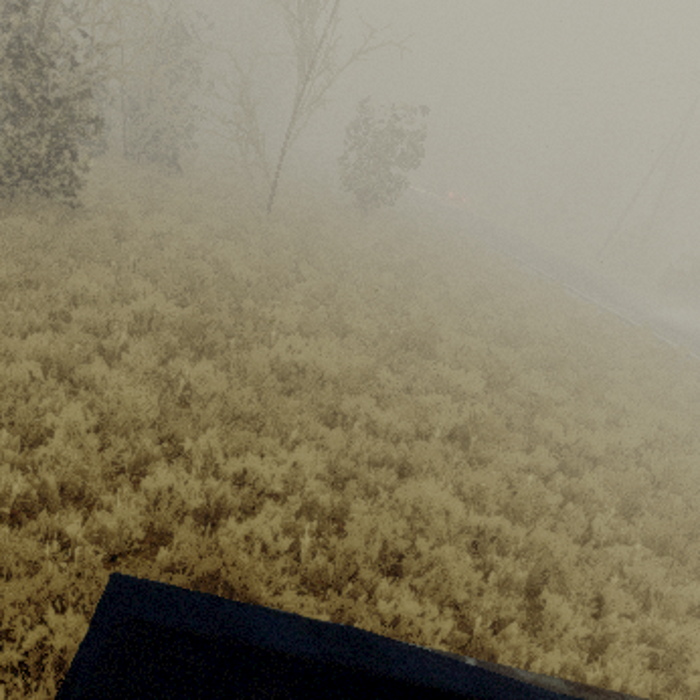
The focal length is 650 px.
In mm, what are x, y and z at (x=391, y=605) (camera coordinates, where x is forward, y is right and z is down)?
(4792, 310, 1968)

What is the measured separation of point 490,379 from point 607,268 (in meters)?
32.3

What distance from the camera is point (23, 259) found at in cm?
997

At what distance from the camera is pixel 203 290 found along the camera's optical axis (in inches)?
453

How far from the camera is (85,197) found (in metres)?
14.6

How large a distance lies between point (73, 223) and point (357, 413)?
8875 mm

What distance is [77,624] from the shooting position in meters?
3.67

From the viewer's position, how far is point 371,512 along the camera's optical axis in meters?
6.25

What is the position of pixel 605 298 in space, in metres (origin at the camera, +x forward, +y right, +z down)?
(28.09, 10.46, -1.95)

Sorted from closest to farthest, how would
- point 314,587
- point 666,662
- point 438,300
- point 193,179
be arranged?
point 314,587, point 666,662, point 438,300, point 193,179

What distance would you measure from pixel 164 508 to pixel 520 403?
784cm

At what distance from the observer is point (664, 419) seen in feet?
40.8

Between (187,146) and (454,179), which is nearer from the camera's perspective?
(187,146)

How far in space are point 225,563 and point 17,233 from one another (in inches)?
362

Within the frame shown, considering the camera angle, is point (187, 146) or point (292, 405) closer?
point (292, 405)

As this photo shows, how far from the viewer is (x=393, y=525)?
5.87 m

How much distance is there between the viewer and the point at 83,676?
227cm

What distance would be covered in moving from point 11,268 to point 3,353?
2.76m

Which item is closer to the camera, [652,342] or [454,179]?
[652,342]

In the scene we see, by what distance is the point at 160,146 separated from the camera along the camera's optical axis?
23160mm

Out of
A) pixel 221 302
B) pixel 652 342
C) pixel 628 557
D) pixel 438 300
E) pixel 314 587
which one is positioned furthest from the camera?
pixel 652 342

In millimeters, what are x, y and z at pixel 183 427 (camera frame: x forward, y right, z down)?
(6499, -1730, 820)
